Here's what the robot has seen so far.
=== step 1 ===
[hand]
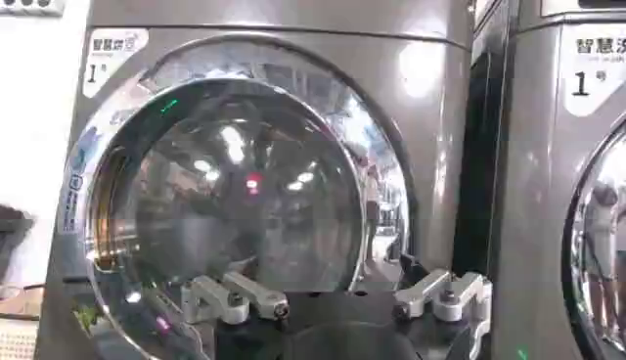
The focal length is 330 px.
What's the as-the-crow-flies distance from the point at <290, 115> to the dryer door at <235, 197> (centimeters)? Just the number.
16.0
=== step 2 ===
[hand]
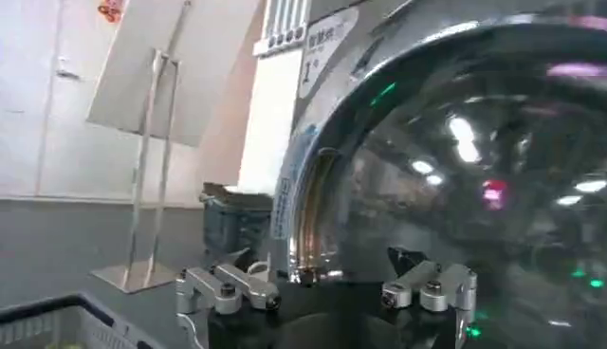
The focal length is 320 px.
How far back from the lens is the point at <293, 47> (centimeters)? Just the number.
194.4
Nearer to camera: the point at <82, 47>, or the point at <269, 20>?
point at <269, 20>
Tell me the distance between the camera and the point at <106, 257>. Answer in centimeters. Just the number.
170.2
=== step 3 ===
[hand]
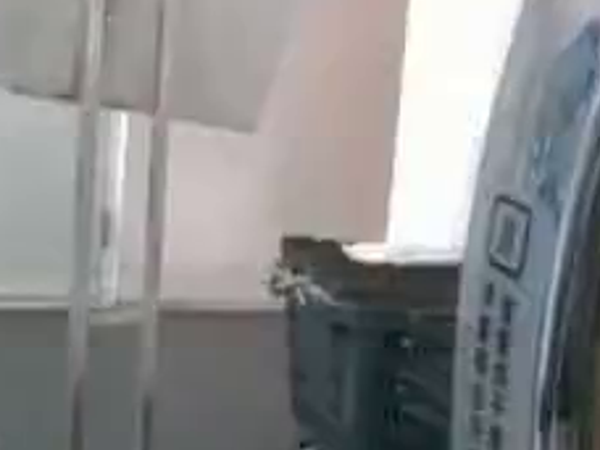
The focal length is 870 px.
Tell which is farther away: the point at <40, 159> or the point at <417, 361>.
point at <40, 159>
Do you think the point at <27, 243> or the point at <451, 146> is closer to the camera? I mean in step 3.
point at <451, 146>
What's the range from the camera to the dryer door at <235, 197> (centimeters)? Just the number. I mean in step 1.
53.2
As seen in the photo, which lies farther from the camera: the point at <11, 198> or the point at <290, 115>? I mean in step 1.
point at <11, 198>
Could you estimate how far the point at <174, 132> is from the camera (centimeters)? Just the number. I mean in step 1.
55.3
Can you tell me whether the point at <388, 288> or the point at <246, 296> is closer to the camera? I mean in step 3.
point at <388, 288>
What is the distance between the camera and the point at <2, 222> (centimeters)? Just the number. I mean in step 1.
147.9
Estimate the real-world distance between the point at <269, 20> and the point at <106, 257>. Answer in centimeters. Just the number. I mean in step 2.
179.1
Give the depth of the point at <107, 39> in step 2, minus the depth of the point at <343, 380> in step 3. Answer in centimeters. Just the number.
131.5
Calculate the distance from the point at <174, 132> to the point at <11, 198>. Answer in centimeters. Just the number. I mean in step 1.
158.9
